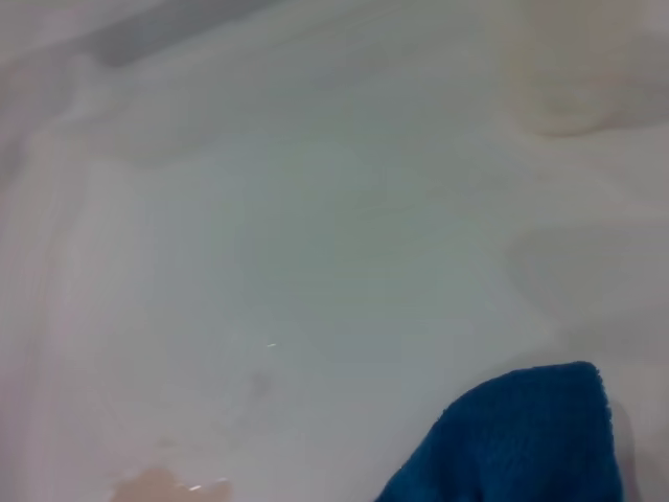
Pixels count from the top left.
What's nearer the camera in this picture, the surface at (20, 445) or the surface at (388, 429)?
the surface at (388, 429)
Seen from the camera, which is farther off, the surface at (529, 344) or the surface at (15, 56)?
the surface at (15, 56)
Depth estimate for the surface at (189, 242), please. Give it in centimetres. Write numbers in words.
thirty-two centimetres
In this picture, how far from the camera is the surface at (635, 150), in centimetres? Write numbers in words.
twenty-eight centimetres
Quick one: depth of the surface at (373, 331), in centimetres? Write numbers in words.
twenty-seven centimetres
